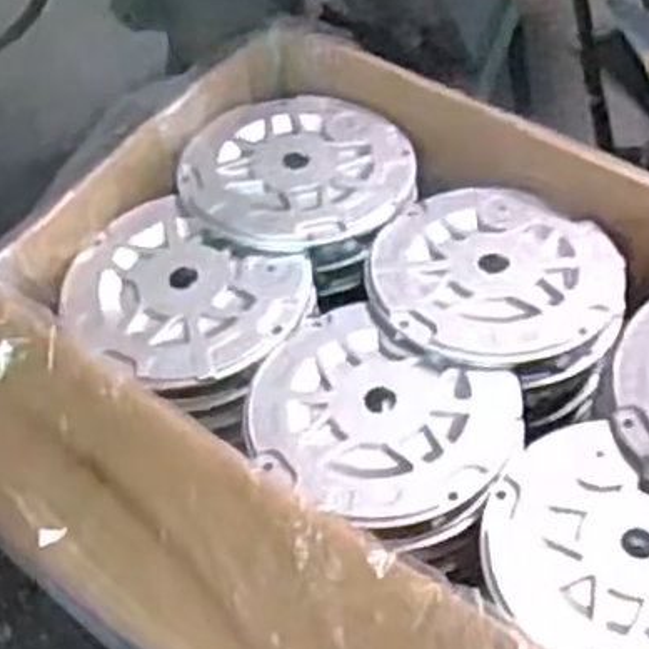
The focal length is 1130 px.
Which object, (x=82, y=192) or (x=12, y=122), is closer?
(x=82, y=192)

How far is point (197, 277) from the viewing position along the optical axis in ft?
2.048

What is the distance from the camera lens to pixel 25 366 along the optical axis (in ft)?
1.910

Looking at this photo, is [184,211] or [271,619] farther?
[184,211]

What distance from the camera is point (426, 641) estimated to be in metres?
0.477

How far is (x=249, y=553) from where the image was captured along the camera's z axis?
520 millimetres

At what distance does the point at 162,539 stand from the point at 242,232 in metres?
0.178

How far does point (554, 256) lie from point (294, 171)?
0.160m

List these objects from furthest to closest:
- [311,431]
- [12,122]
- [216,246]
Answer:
1. [12,122]
2. [216,246]
3. [311,431]

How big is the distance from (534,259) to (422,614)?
0.732 feet

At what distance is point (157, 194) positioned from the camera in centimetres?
67.7

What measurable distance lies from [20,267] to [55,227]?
34 millimetres

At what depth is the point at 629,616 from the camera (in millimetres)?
483

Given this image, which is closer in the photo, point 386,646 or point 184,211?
point 386,646

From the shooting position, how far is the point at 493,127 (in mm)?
659

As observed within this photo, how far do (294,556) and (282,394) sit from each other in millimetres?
104

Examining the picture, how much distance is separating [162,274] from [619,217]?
10.04 inches

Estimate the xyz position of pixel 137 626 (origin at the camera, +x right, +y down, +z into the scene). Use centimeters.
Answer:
(-9.5, 15.3, 57.1)

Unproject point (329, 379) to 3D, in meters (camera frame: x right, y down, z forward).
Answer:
(0.003, 0.029, 0.585)

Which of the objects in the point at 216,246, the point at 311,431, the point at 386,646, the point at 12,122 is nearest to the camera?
the point at 386,646

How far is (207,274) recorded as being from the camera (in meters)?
0.624

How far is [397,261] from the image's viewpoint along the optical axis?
62.2cm

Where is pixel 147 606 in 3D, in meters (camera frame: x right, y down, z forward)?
(-0.089, 0.142, 0.565)
